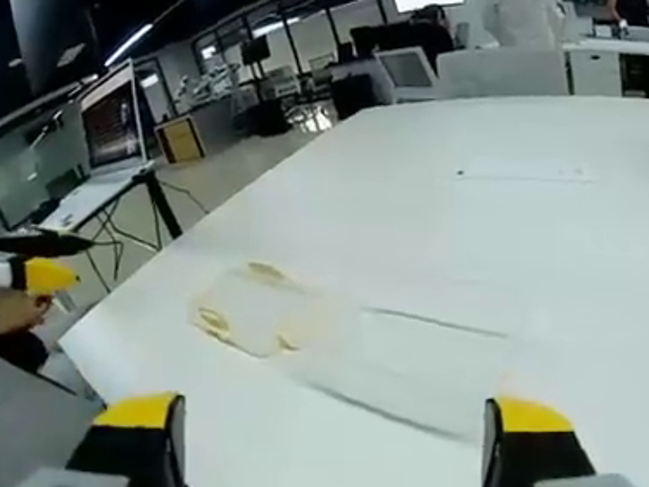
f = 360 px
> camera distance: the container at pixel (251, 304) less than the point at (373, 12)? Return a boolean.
true
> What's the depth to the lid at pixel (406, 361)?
31 centimetres
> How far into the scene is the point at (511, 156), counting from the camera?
59 centimetres
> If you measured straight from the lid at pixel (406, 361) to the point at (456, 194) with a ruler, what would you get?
32 centimetres
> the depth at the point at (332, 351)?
34 centimetres
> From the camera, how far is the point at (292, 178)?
81 centimetres
